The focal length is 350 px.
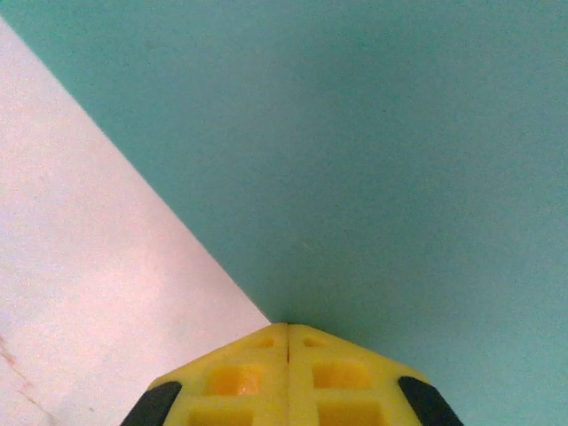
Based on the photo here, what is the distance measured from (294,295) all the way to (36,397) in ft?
0.46

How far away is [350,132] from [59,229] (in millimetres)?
100

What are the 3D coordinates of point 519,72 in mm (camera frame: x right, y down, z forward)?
(48, -29, 71)

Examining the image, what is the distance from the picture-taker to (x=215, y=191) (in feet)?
0.32

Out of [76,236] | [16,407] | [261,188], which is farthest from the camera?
[16,407]

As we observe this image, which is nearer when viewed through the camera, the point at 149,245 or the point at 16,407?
the point at 149,245

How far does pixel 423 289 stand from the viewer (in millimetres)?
94

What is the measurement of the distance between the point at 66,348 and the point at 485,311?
0.15 m

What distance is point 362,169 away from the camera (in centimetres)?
8.6

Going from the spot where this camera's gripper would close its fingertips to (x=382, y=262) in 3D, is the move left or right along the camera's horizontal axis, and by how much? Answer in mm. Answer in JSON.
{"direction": "right", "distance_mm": 25}

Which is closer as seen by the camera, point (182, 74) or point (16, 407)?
point (182, 74)

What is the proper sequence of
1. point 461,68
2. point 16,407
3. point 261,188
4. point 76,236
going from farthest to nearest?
1. point 16,407
2. point 76,236
3. point 261,188
4. point 461,68

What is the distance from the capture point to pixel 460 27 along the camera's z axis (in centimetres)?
7.0

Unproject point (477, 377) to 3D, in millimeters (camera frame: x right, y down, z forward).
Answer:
(56, 48, 101)

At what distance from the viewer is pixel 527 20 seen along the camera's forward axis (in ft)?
0.22

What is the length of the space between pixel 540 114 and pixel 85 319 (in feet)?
0.51

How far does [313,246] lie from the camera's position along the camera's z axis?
97mm

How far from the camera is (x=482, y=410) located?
0.10m

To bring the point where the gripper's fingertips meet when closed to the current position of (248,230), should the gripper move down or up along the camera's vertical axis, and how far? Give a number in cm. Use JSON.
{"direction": "up", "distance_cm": 3.0}

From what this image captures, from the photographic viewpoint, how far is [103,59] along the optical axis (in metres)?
0.09

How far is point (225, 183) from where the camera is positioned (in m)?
0.10

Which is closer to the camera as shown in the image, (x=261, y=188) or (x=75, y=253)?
(x=261, y=188)

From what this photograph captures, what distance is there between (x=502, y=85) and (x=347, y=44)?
0.03 metres

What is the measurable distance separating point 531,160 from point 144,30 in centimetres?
9.5

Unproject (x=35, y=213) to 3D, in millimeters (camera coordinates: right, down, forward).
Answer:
(-83, 0, 116)

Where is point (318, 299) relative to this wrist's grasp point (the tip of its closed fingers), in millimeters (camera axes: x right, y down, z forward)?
(8, -9, 10)

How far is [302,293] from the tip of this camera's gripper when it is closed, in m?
0.01
